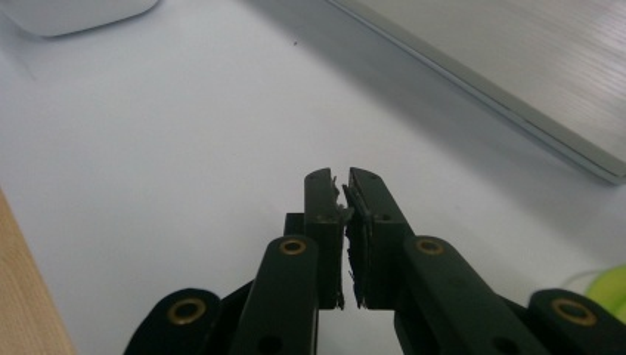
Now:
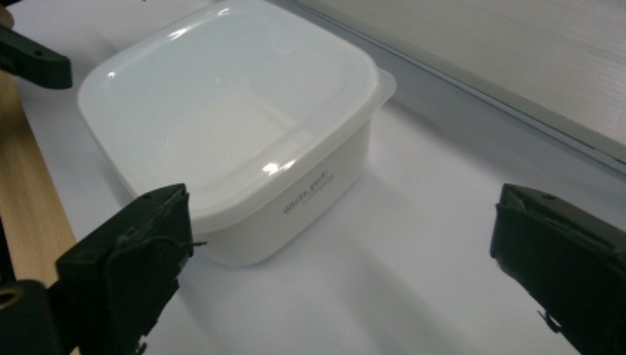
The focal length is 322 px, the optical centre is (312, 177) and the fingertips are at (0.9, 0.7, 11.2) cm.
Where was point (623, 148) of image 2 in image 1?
[536, 112]
